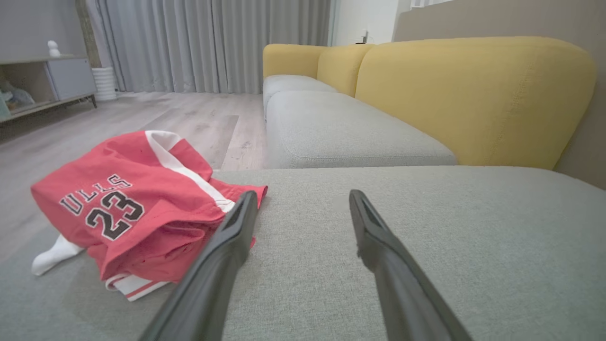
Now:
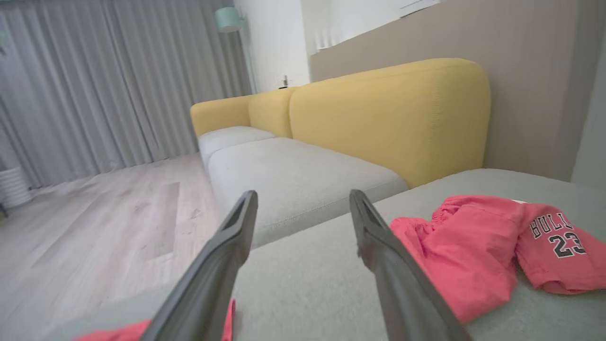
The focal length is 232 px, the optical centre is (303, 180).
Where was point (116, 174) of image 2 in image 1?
[187, 96]
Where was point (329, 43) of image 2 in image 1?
[426, 3]
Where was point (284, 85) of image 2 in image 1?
[362, 41]
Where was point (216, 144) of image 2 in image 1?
[279, 86]
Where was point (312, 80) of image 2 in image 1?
[393, 40]
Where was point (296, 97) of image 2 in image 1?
[371, 54]
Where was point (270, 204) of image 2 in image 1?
[314, 142]
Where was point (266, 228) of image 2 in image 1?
[306, 159]
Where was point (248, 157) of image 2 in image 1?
[306, 102]
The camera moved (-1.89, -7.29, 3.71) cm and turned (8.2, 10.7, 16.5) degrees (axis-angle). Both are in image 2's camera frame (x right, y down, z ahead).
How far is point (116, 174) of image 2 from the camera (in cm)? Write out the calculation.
Match in image 1: (187, 96)
Lens distortion: small
Without the rotation = (187, 96) rotated by (-8.2, -10.7, -16.5) degrees = (115, 169)
Parallax in y = 169 − 174 = -5 px, too small to triangulate
Depth ≈ 277.1 cm
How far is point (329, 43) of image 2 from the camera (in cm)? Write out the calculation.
Match in image 1: (426, 3)
Lens distortion: too large to triangulate
Depth ≈ 184.4 cm
